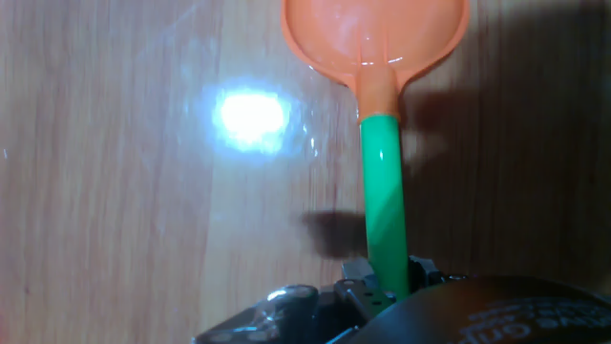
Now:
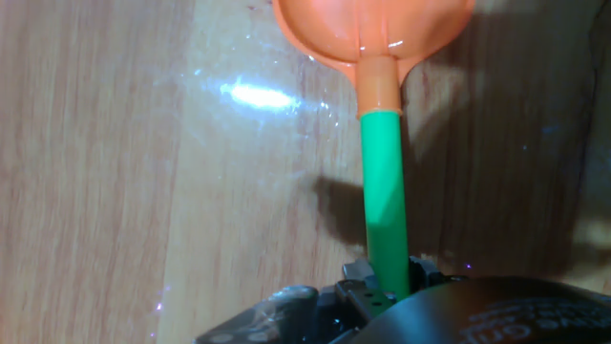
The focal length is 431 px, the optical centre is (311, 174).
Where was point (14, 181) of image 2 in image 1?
[38, 102]
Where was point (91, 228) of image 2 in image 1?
[118, 144]
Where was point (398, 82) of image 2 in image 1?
moved
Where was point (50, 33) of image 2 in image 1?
out of view
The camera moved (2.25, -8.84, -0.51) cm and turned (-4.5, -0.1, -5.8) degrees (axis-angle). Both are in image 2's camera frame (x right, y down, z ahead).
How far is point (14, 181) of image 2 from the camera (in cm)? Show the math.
Match in image 1: (38, 102)
Lens distortion: small
Corrected for the turn = (38, 102) rotated by (4.5, 0.1, 5.8) degrees = (44, 39)
Shift in y = 39 - 181 = -142 px
Pixels from centre = 39 - 174 = -135 px
Depth = (focal length · move down - pixels from centre · move ahead) / shift = (431 · (-8.84) - (-135) · (-0.51)) / (-142) = (-3810.04 - 68.85) / (-142) = -3878.89 / (-142) = 27.3 cm
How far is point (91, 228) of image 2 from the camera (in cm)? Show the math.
Match in image 1: (118, 144)
Lens distortion: small
Corrected for the turn = (118, 144) rotated by (4.5, 0.1, 5.8) degrees = (123, 90)
Shift in y = 90 - 228 = -138 px
Pixels from centre = 90 - 174 = -84 px
Depth = (focal length · move down - pixels from centre · move ahead) / shift = (431 · (-8.84) - (-84) · (-0.51)) / (-138) = (-3810.04 - 42.84) / (-138) = -3852.88 / (-138) = 27.9 cm
